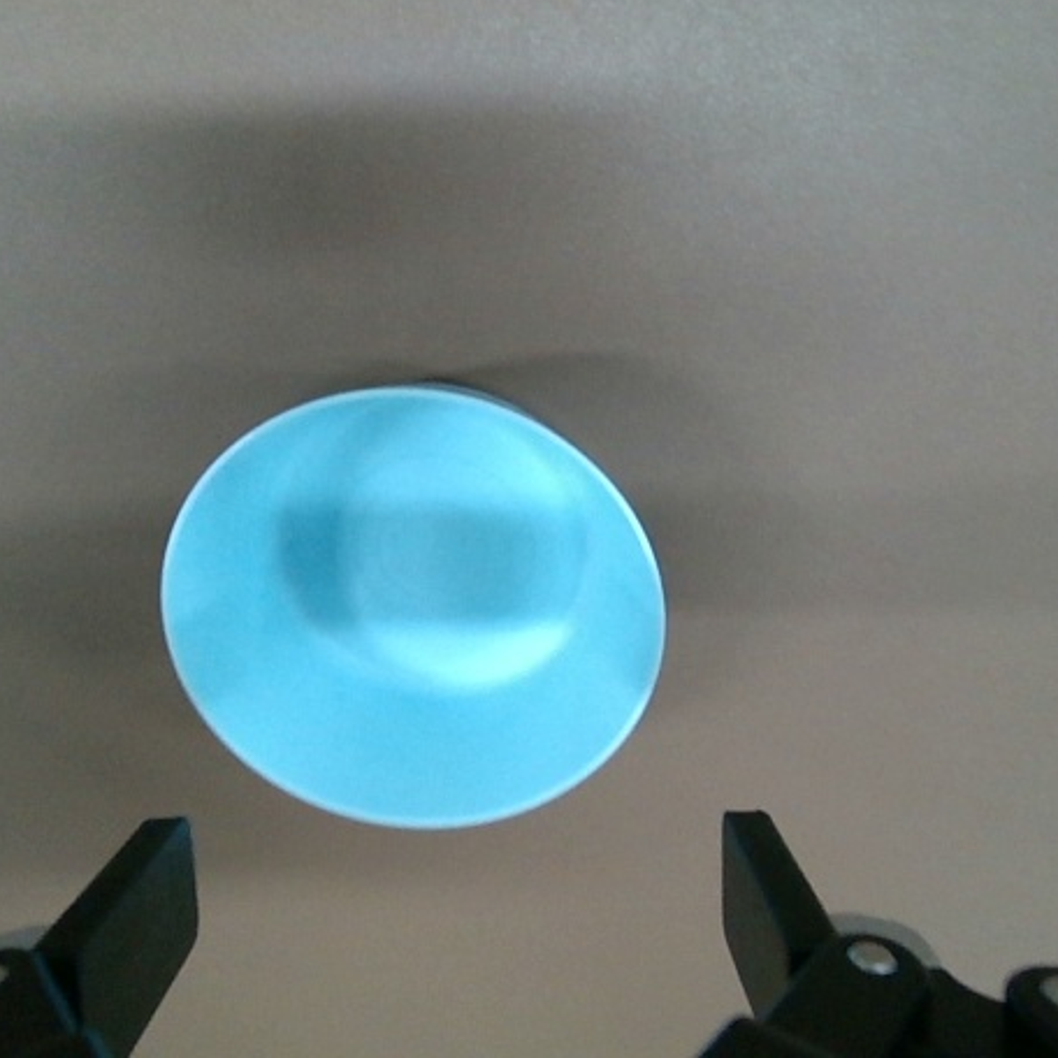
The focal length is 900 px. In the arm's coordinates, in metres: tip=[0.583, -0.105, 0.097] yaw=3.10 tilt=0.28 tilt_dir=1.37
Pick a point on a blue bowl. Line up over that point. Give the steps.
Blue bowl: pixel (416, 606)
Where the gripper would land: (490, 586)
Error right in the picture ≈ -0.022 m
Error up in the picture ≈ -0.007 m
Picture right, in the arm's axes = (cos(yaw), sin(yaw)) = (cos(3.10), sin(3.10)) = (-0.999, 0.042)
Picture up, in the arm's axes = (-sin(yaw), cos(yaw)) = (-0.042, -0.999)
Move = error right × picture right + error up × picture up = -0.022 × (-0.999, 0.042) + (-0.007) × (-0.042, -0.999) = (0.022, 0.006) m
New position = tip + move = (0.583, -0.105) + (0.022, 0.006) = (0.605, -0.099) m
Distance to move = √(0.022² + 0.006²) = 0.023 m
Already lined up (within 0.02 m)? 0.023 ≥ 0.02, so no
